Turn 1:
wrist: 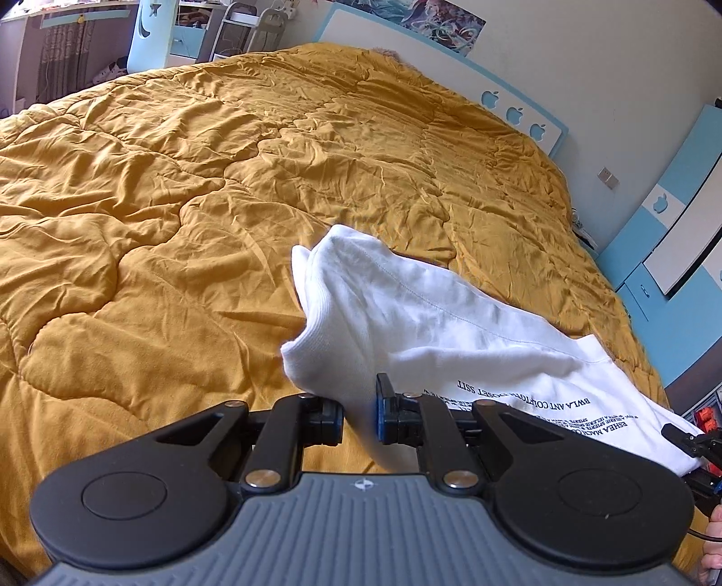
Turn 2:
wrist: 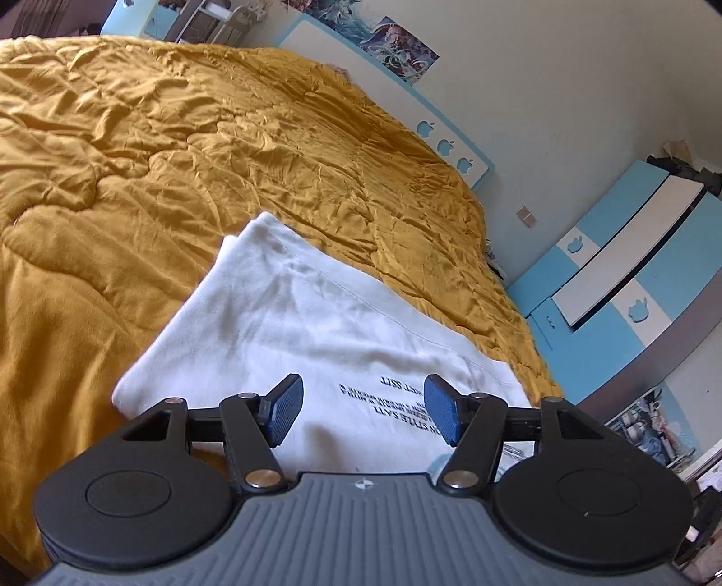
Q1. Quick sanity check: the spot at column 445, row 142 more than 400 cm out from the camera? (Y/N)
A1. N.

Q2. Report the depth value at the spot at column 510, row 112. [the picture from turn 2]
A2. Roughly 176.9 cm.

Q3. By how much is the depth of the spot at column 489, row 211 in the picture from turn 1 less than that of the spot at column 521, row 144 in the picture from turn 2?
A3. 113.8 cm.

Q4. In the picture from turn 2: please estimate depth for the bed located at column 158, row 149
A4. Roughly 32.7 cm.

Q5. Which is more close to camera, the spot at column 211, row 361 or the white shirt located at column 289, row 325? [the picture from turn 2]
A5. The spot at column 211, row 361.

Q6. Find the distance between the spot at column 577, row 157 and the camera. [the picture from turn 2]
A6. Roughly 189.5 cm.

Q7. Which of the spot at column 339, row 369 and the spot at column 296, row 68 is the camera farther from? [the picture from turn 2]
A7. The spot at column 296, row 68.

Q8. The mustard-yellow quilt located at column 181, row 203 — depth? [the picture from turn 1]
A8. Roughly 32.5 cm.

